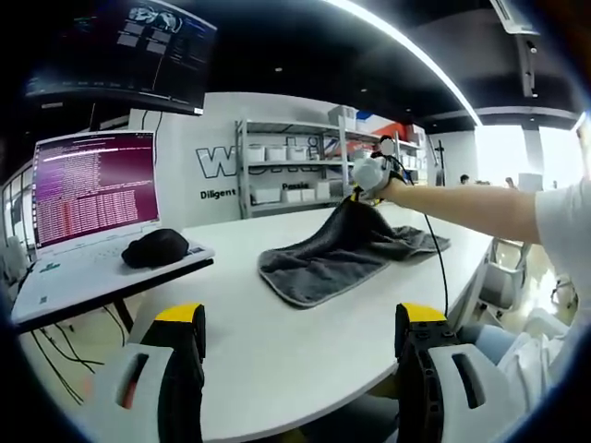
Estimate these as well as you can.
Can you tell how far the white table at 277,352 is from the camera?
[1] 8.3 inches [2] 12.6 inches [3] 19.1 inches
[1]
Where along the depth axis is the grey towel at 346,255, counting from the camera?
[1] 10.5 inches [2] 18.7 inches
[2]
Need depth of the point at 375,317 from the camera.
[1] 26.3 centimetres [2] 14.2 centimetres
[1]
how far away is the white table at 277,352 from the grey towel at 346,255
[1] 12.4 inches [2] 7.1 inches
[1]
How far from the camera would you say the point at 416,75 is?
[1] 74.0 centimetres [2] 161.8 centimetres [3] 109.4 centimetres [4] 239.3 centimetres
[4]
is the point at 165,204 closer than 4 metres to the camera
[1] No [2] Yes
[2]
